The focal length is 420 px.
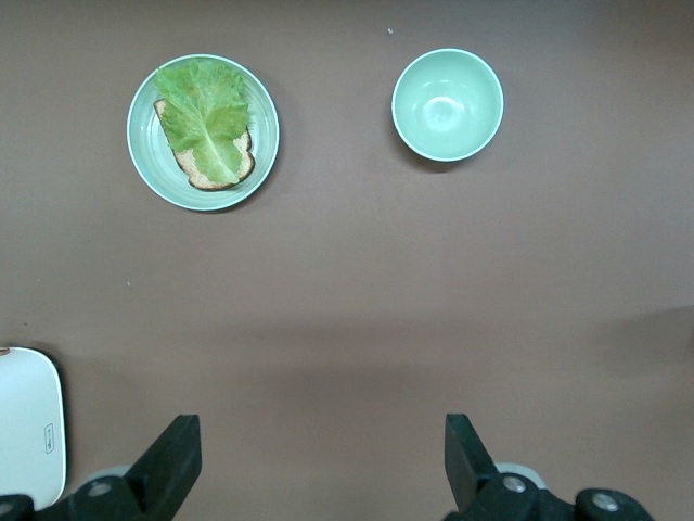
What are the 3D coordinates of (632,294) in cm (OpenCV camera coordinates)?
(38.8, 4.0, 57.3)

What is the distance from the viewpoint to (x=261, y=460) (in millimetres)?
602

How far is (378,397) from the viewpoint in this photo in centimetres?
59.1

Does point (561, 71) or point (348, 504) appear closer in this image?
point (561, 71)

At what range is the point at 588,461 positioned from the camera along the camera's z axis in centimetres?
59.2

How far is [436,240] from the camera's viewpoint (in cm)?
57.2

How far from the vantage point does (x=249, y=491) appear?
1.988ft

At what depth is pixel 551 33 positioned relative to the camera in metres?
0.548

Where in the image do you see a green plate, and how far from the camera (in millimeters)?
[152,163], 554 millimeters

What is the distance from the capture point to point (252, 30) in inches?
21.86

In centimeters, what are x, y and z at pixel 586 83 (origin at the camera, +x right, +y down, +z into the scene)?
(31.2, -24.1, 55.2)

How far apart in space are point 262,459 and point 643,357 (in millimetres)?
555

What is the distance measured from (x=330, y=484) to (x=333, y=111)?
524 mm

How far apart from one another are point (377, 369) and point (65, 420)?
0.459 m

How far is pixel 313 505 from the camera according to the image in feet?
1.986

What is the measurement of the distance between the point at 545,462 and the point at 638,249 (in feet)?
1.066

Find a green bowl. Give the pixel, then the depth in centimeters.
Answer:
(447,104), 54.6 centimeters

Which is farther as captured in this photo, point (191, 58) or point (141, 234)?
point (141, 234)
